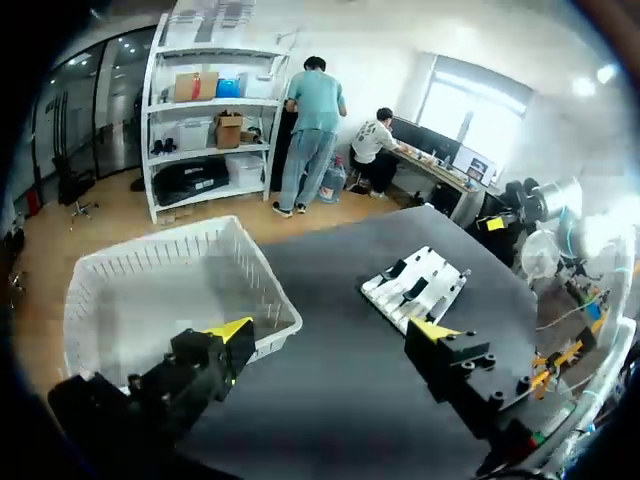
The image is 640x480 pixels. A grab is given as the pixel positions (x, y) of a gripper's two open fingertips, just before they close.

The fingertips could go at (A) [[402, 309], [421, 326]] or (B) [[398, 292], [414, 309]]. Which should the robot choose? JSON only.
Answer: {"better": "B", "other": "finger_hits_object"}

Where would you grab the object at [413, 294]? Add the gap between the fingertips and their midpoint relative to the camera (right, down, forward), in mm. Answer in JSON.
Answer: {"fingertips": [[402, 290], [417, 304]], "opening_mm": 42, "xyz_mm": [160, 104, 386]}

